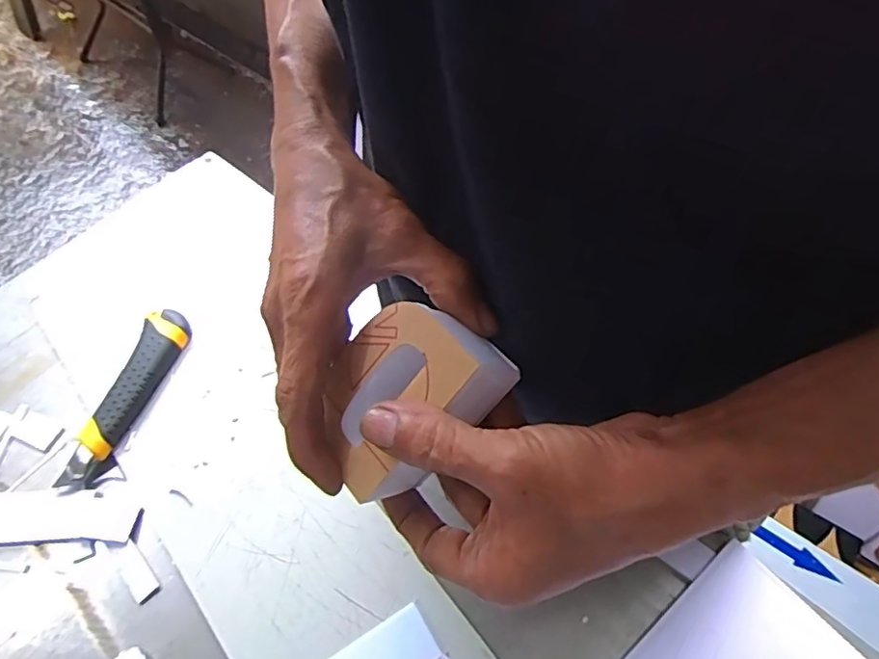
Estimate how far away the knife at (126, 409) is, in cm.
48.0
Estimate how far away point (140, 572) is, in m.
0.41
